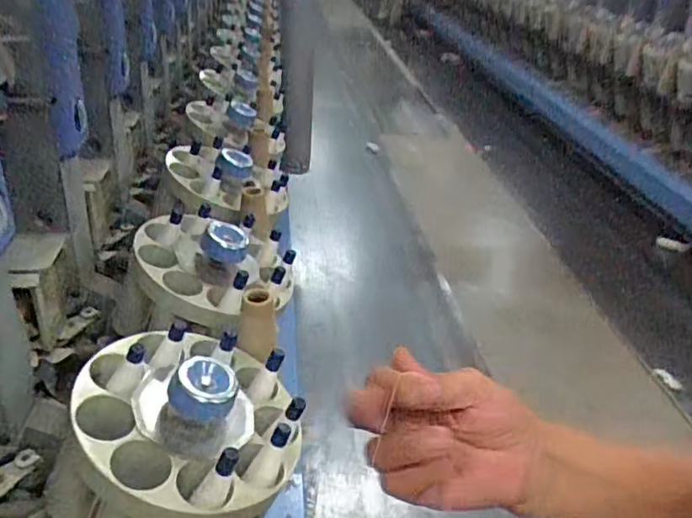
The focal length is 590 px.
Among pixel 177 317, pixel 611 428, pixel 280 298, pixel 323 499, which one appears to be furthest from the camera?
pixel 611 428

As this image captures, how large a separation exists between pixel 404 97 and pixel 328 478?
5.305 feet

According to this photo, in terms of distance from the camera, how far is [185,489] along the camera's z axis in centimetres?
56.6

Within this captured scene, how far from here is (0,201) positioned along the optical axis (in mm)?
593

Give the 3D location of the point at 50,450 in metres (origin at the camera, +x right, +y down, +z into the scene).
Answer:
(-0.381, 0.246, 0.760)

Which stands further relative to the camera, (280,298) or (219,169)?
(219,169)

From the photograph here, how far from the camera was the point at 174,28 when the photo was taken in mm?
1547

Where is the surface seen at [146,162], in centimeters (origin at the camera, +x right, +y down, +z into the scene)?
(-46.7, -22.6, 138.6)

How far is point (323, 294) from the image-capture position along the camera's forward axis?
6.875ft

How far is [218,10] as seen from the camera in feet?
5.171

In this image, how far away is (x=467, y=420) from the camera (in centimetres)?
35.1

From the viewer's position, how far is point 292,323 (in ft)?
6.437

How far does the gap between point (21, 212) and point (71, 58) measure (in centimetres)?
22.8

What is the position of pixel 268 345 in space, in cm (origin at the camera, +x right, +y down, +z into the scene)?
(-9.8, 10.9, 74.7)

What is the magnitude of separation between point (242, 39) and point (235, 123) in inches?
15.22

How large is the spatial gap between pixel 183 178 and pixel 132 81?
33.7 centimetres

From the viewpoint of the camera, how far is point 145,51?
123.8cm

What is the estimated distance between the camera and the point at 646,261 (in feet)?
7.332

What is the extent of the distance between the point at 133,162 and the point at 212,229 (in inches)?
21.84

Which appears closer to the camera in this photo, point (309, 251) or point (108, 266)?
point (108, 266)

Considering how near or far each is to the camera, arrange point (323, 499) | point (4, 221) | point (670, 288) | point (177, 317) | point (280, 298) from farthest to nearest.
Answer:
point (670, 288) → point (323, 499) → point (280, 298) → point (177, 317) → point (4, 221)

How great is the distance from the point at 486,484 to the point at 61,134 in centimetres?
73.5

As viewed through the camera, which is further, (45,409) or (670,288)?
(670,288)
